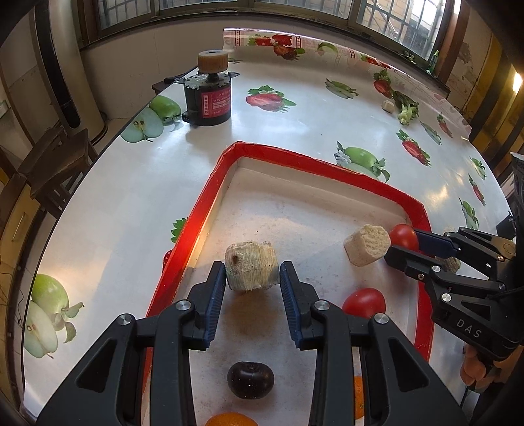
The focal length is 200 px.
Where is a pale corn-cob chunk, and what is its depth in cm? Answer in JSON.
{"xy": [251, 269], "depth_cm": 10.9}
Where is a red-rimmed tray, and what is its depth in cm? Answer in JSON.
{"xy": [203, 209], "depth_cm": 14.2}
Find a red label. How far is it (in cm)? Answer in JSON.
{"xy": [208, 98], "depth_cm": 19.7}
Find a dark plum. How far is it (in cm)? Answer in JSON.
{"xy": [251, 380], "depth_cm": 8.5}
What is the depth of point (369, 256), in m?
0.124
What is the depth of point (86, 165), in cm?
64.6
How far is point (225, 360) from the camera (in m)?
0.108
